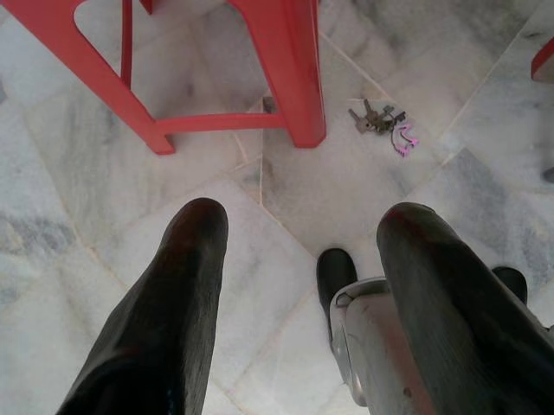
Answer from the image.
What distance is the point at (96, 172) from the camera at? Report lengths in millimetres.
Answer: approximately 681 millimetres
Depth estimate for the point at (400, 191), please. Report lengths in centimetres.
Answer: approximately 62.9 centimetres
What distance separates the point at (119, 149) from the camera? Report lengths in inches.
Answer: approximately 26.8 inches
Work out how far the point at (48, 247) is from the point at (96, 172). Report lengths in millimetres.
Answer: approximately 173 millimetres
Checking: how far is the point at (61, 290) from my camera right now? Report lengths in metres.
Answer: approximately 0.670 metres
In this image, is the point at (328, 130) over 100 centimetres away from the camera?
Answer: no
